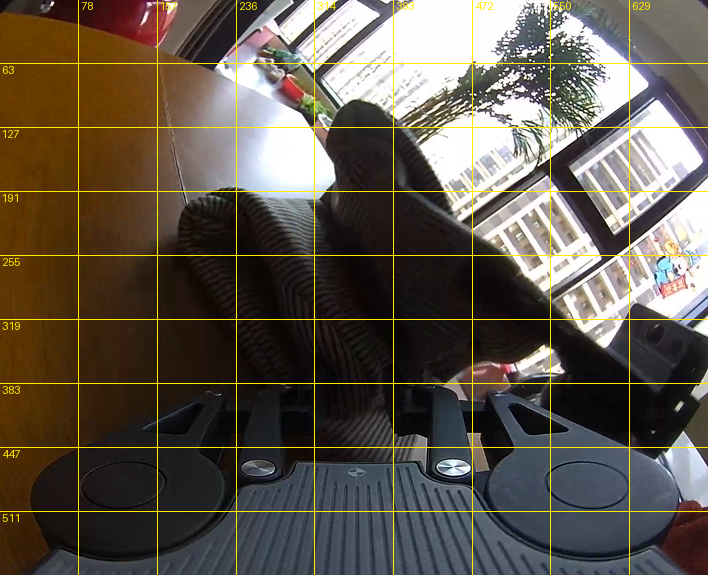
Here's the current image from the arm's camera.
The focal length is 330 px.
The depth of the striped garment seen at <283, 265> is 142 mm.
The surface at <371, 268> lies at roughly 146 mm from the camera.
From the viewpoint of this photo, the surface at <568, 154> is 1618 mm away.
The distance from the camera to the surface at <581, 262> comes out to 1699 mm.
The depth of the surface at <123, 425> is 98 mm.
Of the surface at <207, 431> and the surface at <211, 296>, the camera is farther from the surface at <211, 296>.
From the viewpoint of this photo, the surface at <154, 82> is 221 mm away.
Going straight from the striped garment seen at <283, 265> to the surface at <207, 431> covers 84 mm.
